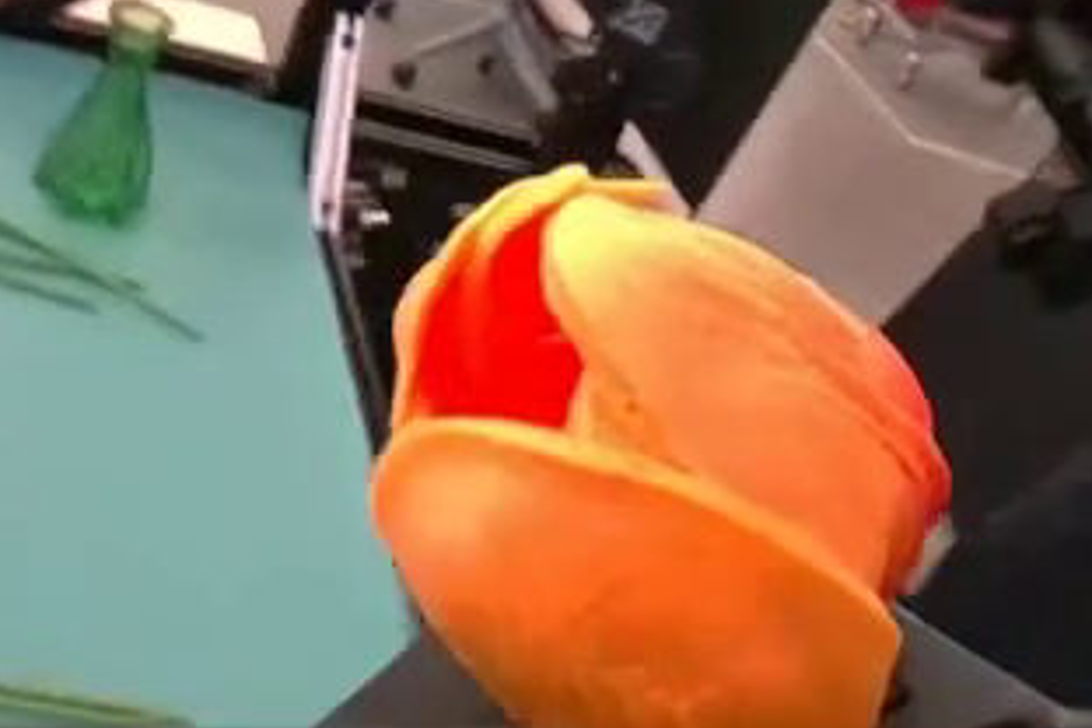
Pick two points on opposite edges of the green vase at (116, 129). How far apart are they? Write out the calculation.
Actual span ~ 13.3 cm
Edges: (72, 219), (171, 21)
Apparent span = sqrt((171 - 72)**2 + (219 - 21)**2) = 221 px
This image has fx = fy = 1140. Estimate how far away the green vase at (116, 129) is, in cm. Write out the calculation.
Distance = focal length * actual span / apparent span = 1140 * 13.3 / 221 = 68.6 cm
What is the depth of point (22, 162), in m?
0.673
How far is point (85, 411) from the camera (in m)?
0.561
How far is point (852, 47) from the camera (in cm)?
468.9
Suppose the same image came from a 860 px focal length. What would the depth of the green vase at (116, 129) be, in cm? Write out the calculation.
Distance = focal length * actual span / apparent span = 860 * 13.3 / 221 = 51.8 cm
